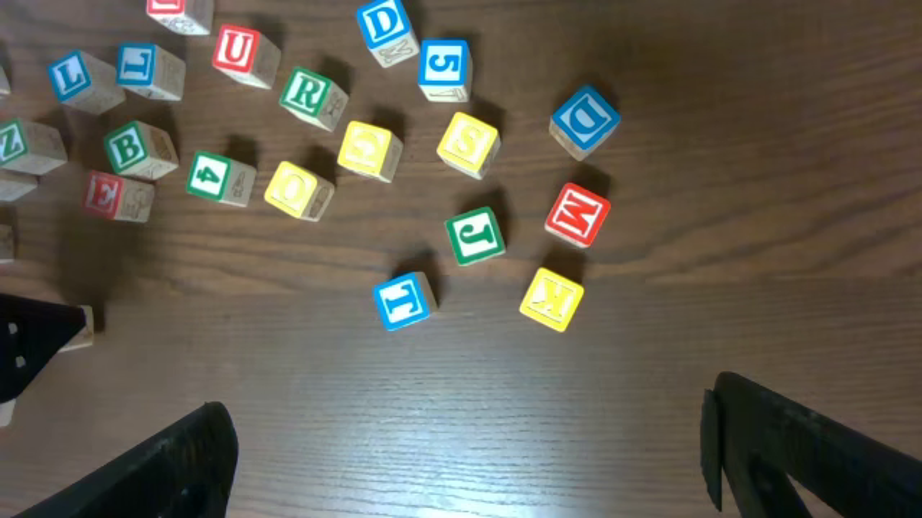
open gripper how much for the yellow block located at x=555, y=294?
0.031 m

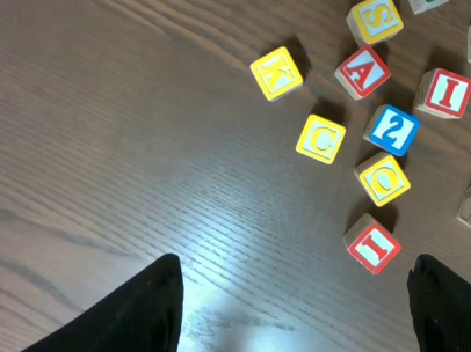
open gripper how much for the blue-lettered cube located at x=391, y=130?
0.034 m

